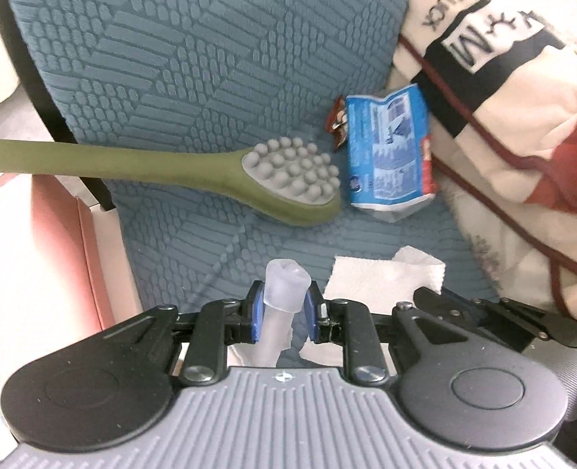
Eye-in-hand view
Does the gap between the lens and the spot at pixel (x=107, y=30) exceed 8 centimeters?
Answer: Yes
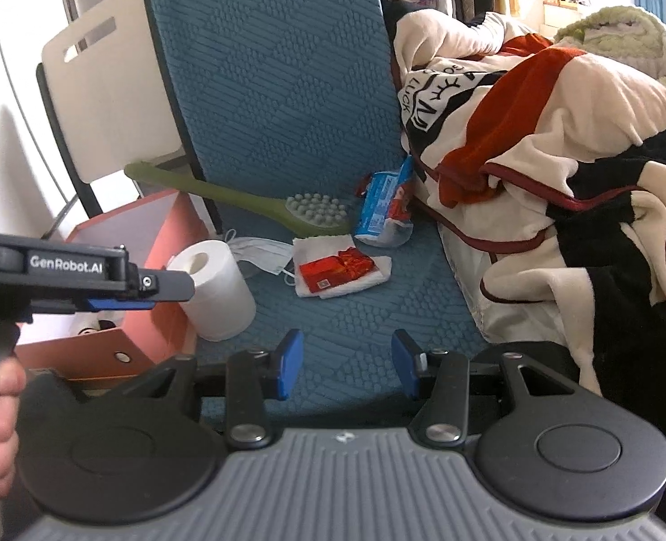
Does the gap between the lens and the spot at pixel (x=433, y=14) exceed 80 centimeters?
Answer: No
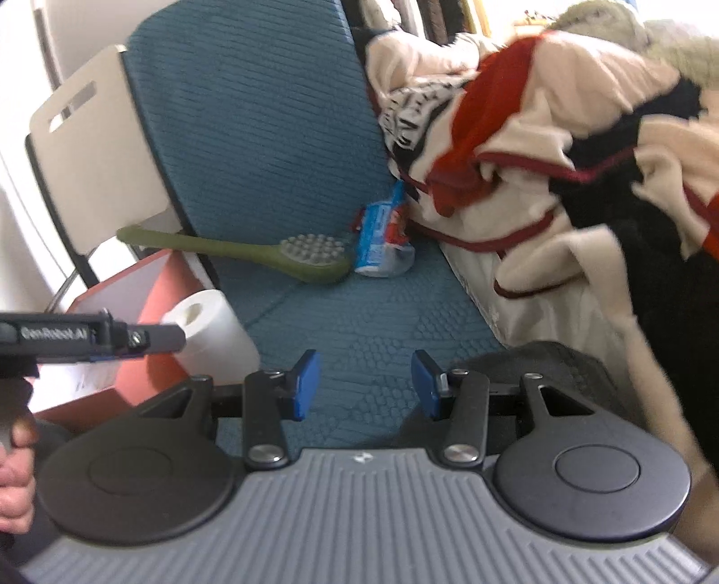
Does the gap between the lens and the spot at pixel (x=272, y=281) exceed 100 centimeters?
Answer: No
